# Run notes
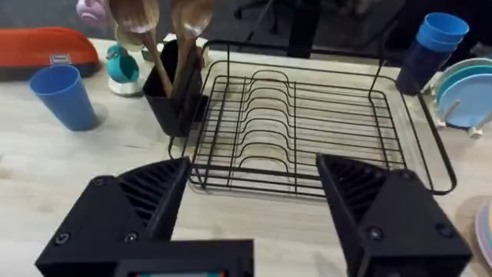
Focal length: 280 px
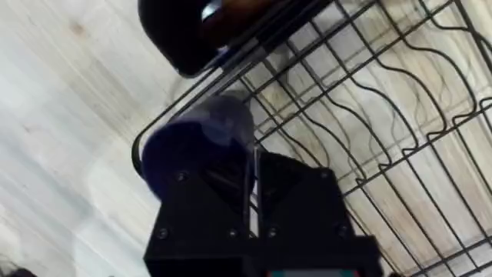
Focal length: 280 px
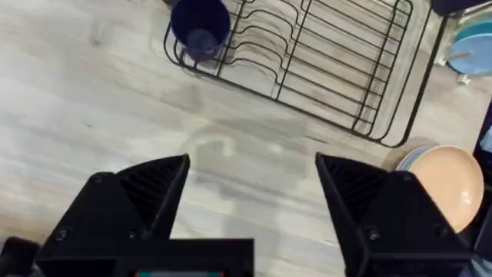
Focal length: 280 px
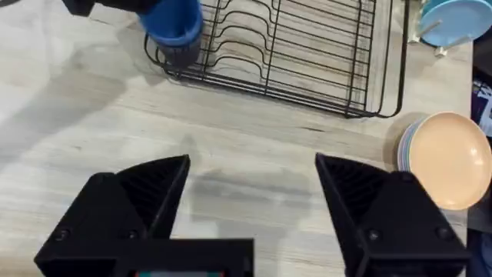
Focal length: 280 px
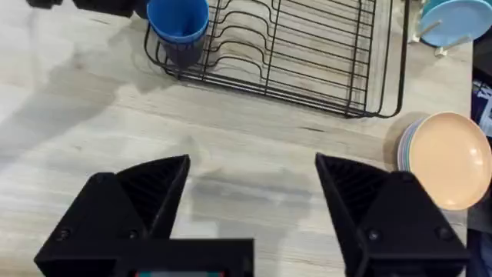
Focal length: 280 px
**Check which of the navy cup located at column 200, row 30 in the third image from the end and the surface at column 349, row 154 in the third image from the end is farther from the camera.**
The surface at column 349, row 154 in the third image from the end

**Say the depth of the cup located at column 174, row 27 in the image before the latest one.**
401 mm

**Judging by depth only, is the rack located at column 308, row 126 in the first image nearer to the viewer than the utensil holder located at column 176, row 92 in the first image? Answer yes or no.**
No

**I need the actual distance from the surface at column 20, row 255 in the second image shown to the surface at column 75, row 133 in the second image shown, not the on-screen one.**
207 mm

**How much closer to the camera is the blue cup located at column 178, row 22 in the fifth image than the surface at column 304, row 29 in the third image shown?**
84 mm

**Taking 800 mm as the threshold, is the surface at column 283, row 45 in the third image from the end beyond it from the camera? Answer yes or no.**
No

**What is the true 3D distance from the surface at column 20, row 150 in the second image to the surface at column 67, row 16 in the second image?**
165 mm

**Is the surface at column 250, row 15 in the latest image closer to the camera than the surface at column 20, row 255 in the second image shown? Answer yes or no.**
No

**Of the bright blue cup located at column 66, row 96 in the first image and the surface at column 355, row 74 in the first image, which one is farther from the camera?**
The surface at column 355, row 74 in the first image

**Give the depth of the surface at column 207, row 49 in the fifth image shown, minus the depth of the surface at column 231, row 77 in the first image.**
-145 mm

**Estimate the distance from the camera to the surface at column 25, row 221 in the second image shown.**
354 mm

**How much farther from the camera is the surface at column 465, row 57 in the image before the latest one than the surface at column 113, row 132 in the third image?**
153 mm

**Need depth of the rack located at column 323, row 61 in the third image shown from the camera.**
518 mm

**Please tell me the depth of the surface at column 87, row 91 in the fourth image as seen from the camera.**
449 mm

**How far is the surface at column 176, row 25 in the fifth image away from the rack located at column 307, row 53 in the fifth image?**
246 mm

